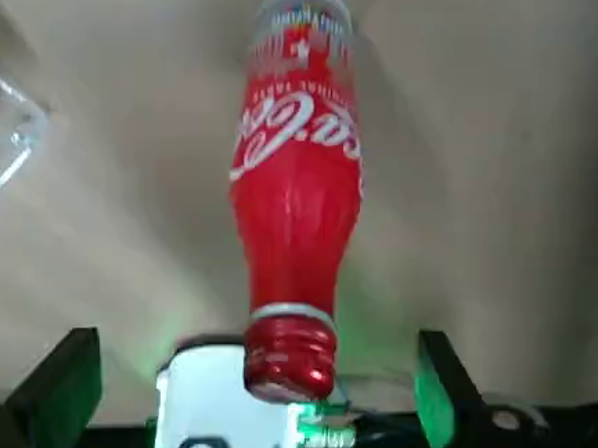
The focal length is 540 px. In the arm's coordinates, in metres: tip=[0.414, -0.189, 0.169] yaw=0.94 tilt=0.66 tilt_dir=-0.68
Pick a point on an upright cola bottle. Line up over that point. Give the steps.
Upright cola bottle: at (296, 220)
Going straight down, the gripper lands at: (265, 296)
Error right in the image ≈ 0.008 m
Error up in the image ≈ 0.004 m
Image right, in the arm's axes = (cos(yaw), sin(yaw)) = (cos(0.94), sin(0.94)) = (0.590, 0.808)
Image up, in the arm's axes = (-sin(yaw), cos(yaw)) = (-0.808, 0.590)
Move = error right × image right + error up × image up = 0.008 × (0.590, 0.808) + 0.004 × (-0.808, 0.590) = (0.001, 0.009) m
New position = tip + move = (0.414, -0.189) + (0.001, 0.009) = (0.415, -0.180) m
Length of the move = √(0.001² + 0.009²) = 0.009 m
Lined up already (within 0.02 m)? 0.009 < 0.02, so yes
